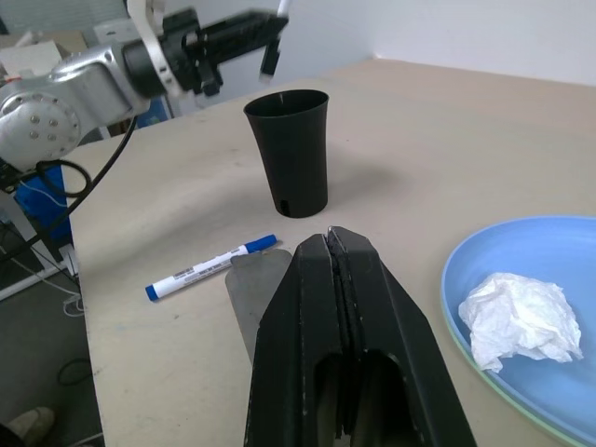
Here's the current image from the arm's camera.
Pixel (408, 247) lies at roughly 13.0 inches from the camera.
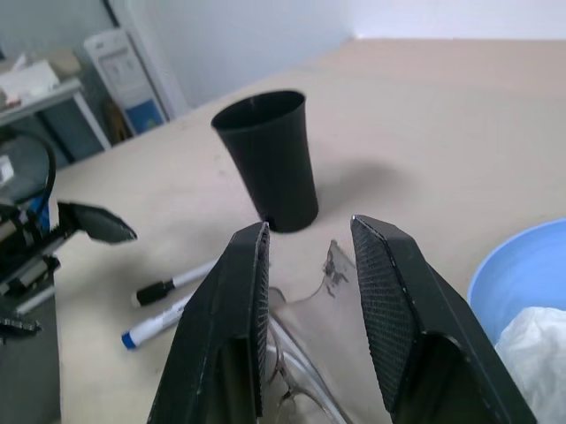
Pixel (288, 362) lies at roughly 8.2 inches from the camera.
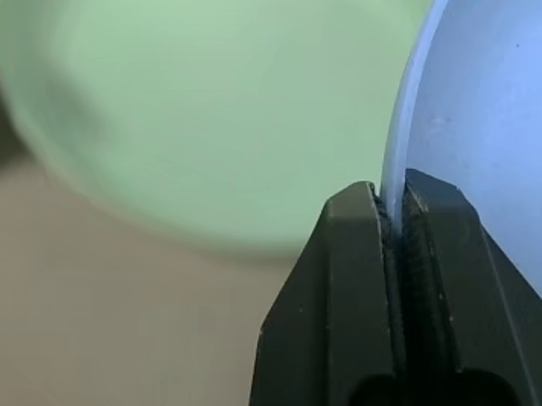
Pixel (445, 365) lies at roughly 2.5 inches from the camera.
